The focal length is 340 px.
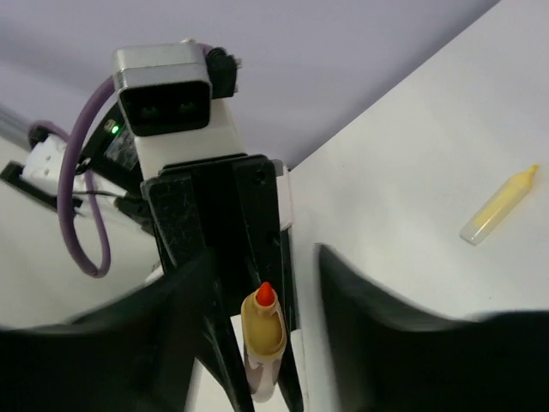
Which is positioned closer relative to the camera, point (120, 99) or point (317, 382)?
point (120, 99)

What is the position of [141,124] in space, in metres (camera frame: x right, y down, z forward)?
(-0.070, -0.043, 0.174)

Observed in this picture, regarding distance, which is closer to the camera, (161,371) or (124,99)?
(161,371)

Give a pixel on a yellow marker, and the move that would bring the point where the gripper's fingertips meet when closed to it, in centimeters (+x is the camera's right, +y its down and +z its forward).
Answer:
(502, 204), offset (23.9, -2.3, 19.8)

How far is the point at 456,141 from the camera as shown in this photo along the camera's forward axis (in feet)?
1.46

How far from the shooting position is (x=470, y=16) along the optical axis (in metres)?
0.56

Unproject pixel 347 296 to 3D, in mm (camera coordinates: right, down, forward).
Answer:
(19, 23, 88)

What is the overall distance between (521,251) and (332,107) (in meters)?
0.44

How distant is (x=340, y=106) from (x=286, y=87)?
11.6 cm

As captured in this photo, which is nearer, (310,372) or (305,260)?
(310,372)

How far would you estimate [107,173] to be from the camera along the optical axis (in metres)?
0.24

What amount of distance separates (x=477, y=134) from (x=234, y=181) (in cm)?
38.0

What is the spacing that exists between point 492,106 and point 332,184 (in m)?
0.26

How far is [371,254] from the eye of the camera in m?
0.46

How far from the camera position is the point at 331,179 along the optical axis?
0.61 m

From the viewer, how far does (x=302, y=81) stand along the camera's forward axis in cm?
63.0

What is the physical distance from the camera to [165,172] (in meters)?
0.18

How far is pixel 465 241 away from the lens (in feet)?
1.21
